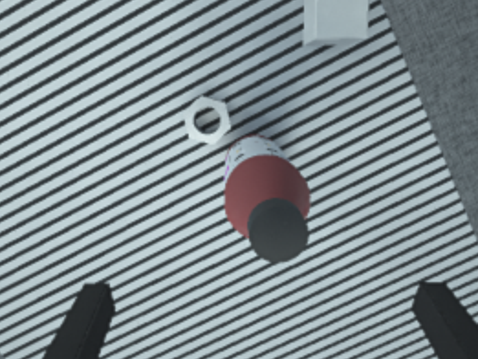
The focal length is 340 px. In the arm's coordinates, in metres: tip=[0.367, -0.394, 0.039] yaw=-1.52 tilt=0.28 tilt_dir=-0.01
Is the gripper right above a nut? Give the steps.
Nut: at (206, 136)
Going straight down, the gripper lands at: (253, 234)
Error right in the picture: about -0.032 m
Error up in the picture: about 0.029 m
Picture right, in the arm's axes = (cos(yaw), sin(yaw)) = (cos(-1.52), sin(-1.52)) = (0.051, -0.999)
Picture up, in the arm's axes = (-sin(yaw), cos(yaw)) = (0.999, 0.051)
Move = error right * picture right + error up * picture up = -0.032 * (0.051, -0.999) + 0.029 * (0.999, 0.051) = (0.027, 0.033) m
Goal = tip + move = (0.367, -0.394) + (0.027, 0.033) = (0.394, -0.361) m
Length of the move = sqrt(0.027^2 + 0.033^2) = 0.043 m
Lined up (within 0.02 m)? 0.043 >= 0.02, so no
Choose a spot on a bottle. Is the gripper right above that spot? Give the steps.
Bottle: at (260, 184)
Going straight down, the gripper lands at: (253, 234)
Error right in the picture: about 0.006 m
Error up in the picture: about 0.017 m
Picture right, in the arm's axes = (cos(yaw), sin(yaw)) = (cos(-1.52), sin(-1.52)) = (0.051, -0.999)
Picture up, in the arm's axes = (-sin(yaw), cos(yaw)) = (0.999, 0.051)
Move = error right * picture right + error up * picture up = 0.006 * (0.051, -0.999) + 0.017 * (0.999, 0.051) = (0.017, -0.005) m
Goal = tip + move = (0.367, -0.394) + (0.017, -0.005) = (0.384, -0.399) m
Length of the move = sqrt(0.017^2 + (-0.005)^2) = 0.018 m
Lined up (within 0.02 m)? 0.018 < 0.02, so yes
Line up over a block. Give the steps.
Block: at (336, 13)
Going straight down, the gripper lands at: (253, 234)
Error right in the picture: about 0.073 m
Error up in the picture: about 0.126 m
Picture right, in the arm's axes = (cos(yaw), sin(yaw)) = (cos(-1.52), sin(-1.52)) = (0.051, -0.999)
Picture up, in the arm's axes = (-sin(yaw), cos(yaw)) = (0.999, 0.051)
Move = error right * picture right + error up * picture up = 0.073 * (0.051, -0.999) + 0.126 * (0.999, 0.051) = (0.130, -0.067) m
Goal = tip + move = (0.367, -0.394) + (0.130, -0.067) = (0.497, -0.461) m
Length of the move = sqrt(0.130^2 + (-0.067)^2) = 0.146 m
Lined up before the move (within 0.02 m)? 0.146 >= 0.02, so no
